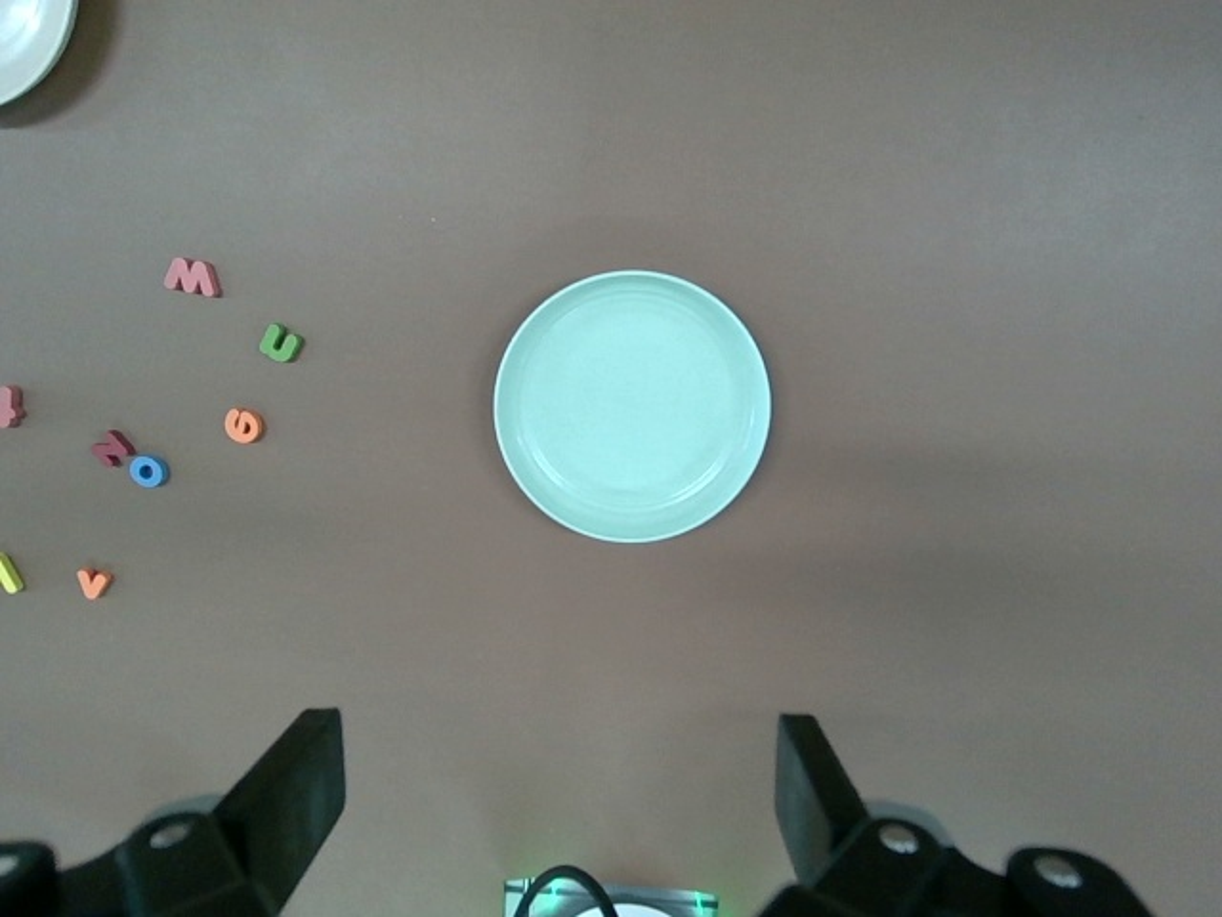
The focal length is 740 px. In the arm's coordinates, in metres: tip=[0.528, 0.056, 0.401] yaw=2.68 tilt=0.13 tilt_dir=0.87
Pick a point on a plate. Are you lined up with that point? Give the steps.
Plate: at (631, 402)
Going straight down, the gripper lands at: (611, 415)
Offset right in the picture ≈ 0.014 m
Offset up in the picture ≈ 0.009 m
Picture right, in the arm's axes = (cos(yaw), sin(yaw)) = (cos(2.68), sin(2.68)) = (-0.895, 0.445)
Picture up, in the arm's axes = (-sin(yaw), cos(yaw)) = (-0.445, -0.895)
Move = offset right · picture right + offset up · picture up = 0.014 · (-0.895, 0.445) + 0.009 · (-0.445, -0.895) = (-0.017, -0.002) m
New position = tip + move = (0.528, 0.056) + (-0.017, -0.002) = (0.511, 0.054) m
Length of the move = √((-0.017)² + (-0.002)²) = 0.017 m
Lined up (within 0.02 m)? 0.017 < 0.02, so yes
